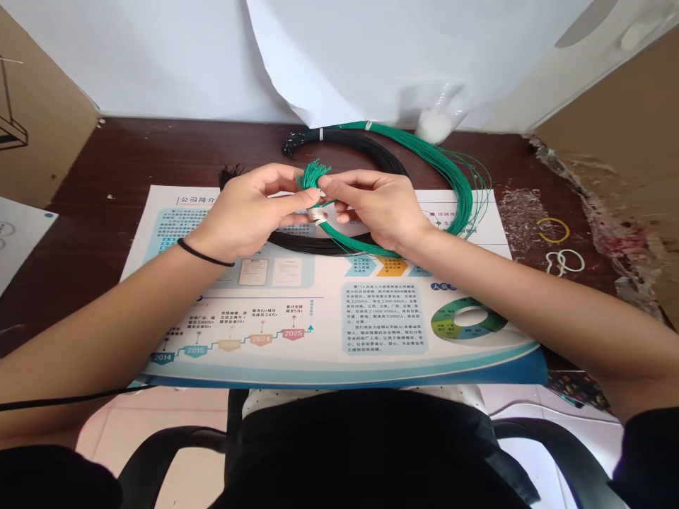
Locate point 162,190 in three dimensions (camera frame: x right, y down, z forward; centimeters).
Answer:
(-21.3, -10.2, 27.1)

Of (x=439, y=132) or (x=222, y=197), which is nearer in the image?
(x=222, y=197)

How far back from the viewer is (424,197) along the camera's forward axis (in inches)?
11.39

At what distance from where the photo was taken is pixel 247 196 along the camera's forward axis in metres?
0.182

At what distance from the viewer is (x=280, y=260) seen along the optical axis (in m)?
0.246

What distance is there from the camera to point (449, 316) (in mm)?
232

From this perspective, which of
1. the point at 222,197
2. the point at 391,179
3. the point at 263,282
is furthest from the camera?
the point at 263,282

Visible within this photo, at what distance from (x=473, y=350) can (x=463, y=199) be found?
21.9 cm

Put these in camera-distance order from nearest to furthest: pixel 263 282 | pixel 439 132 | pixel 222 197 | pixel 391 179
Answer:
pixel 222 197 < pixel 391 179 < pixel 263 282 < pixel 439 132

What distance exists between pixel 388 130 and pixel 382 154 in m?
0.063

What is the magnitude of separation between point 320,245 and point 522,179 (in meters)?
0.297

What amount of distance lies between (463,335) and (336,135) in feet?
1.165

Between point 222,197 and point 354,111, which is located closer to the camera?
point 222,197

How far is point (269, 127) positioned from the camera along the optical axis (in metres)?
0.324

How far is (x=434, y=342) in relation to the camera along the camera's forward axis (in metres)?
0.220

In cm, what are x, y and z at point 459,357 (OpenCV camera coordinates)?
(11.4, 13.0, 21.6)

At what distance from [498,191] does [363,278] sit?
0.236 m

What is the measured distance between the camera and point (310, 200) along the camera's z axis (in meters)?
0.209

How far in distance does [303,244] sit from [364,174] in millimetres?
110

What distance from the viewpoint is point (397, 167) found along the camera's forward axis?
0.281 m

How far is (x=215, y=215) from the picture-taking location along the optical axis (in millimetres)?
174

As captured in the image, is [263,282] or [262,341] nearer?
[262,341]

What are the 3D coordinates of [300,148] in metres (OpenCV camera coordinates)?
(-0.054, -0.192, 0.309)
